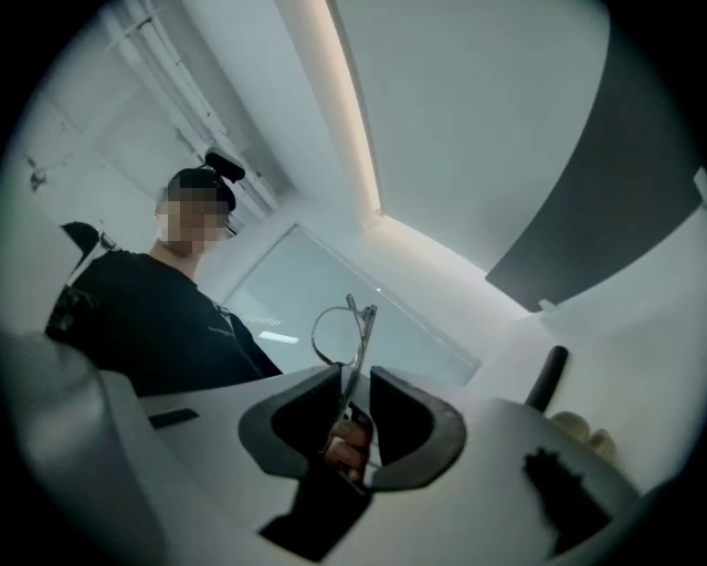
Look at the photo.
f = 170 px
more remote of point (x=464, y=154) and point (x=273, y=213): point (x=273, y=213)
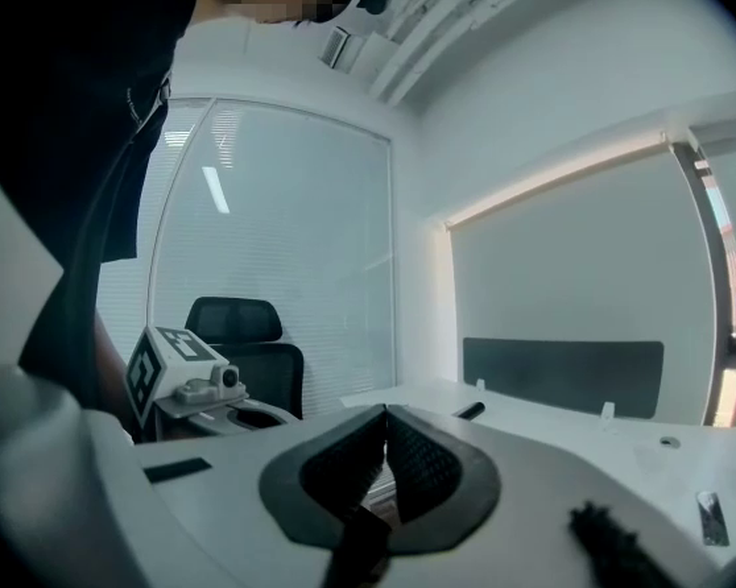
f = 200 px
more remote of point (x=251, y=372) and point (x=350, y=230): point (x=350, y=230)
